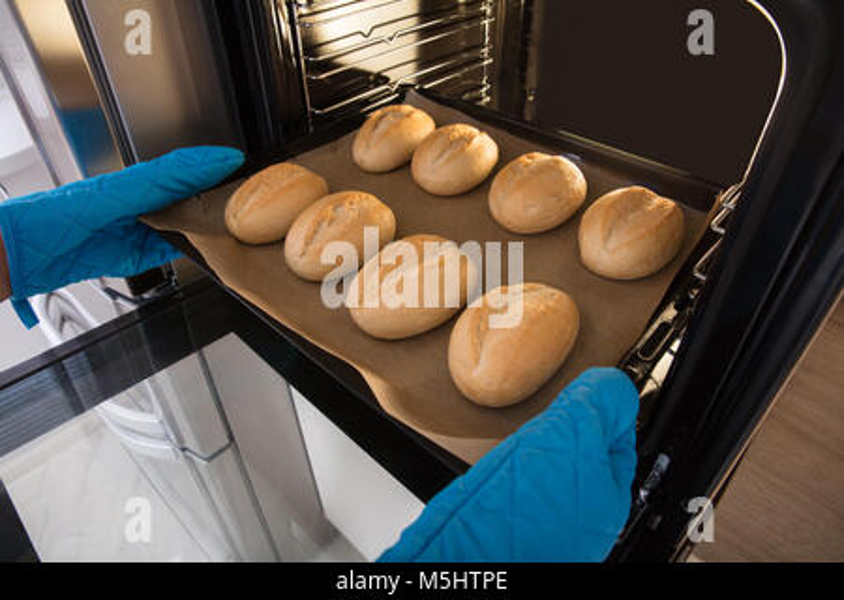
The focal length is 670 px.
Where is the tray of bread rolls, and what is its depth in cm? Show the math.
Location: (449, 259)
Edges: (145, 220), (674, 270)
Span in the image = sqrt((674 - 145)^2 + (270 - 220)^2) = 531 px
Physical span: about 45.1 cm
Depth = focal length * physical span / span in the image = 670 * 45.1 / 531 = 56.9 cm
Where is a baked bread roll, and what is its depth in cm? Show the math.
Location: (511, 342)
Edges: (458, 387), (569, 297)
Span in the image = sqrt((569 - 458)^2 + (387 - 297)^2) = 143 px
Physical span: about 10.1 cm
Depth = focal length * physical span / span in the image = 670 * 10.1 / 143 = 47.3 cm
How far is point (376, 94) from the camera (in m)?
0.720
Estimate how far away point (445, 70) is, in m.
0.772
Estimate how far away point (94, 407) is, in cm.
53.0
